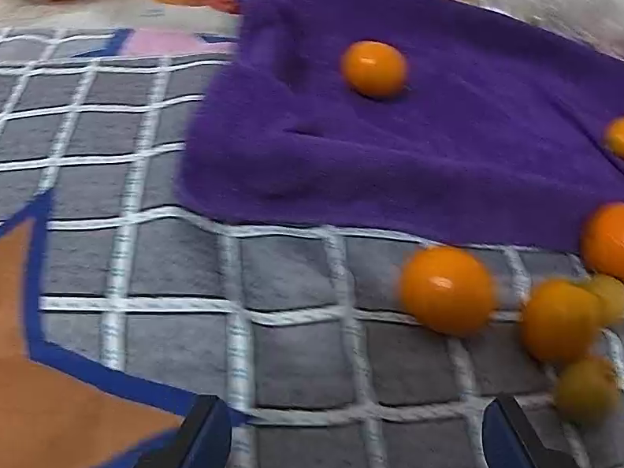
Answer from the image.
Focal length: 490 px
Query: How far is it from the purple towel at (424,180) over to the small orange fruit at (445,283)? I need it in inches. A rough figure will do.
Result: Approx. 2 inches
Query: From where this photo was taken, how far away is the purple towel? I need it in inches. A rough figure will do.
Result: Approx. 7 inches
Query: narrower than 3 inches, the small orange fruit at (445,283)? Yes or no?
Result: Yes
